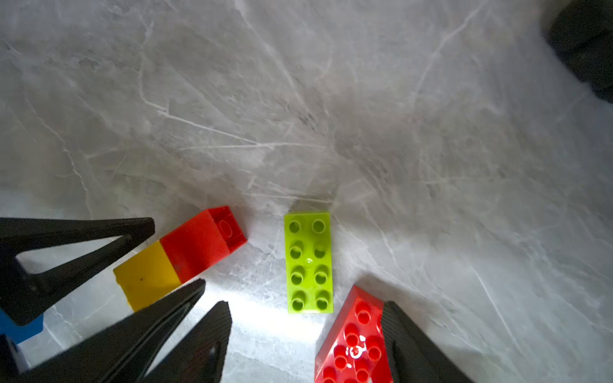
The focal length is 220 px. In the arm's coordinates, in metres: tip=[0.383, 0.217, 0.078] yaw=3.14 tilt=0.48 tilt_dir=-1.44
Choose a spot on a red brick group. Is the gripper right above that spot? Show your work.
Red brick group: at (351, 342)
Going straight down, the gripper lands at: (311, 271)
Offset right in the image: about 0.026 m
Offset up in the image: about -0.042 m
Image right, in the arm's axes = (cos(yaw), sin(yaw)) = (cos(3.14), sin(3.14)) = (-1.000, 0.002)
Image up, in the arm's axes = (-sin(yaw), cos(yaw)) = (-0.002, -1.000)
Move = offset right * image right + offset up * image up = 0.026 * (-1.000, 0.002) + (-0.042) * (-0.002, -1.000) = (-0.026, 0.042) m
Target = tip + move = (0.383, 0.217) + (-0.026, 0.042) = (0.357, 0.259) m
Length of the move = sqrt((-0.026)^2 + 0.042^2) = 0.049 m
Lined up (within 0.02 m)? 0.049 >= 0.02, so no
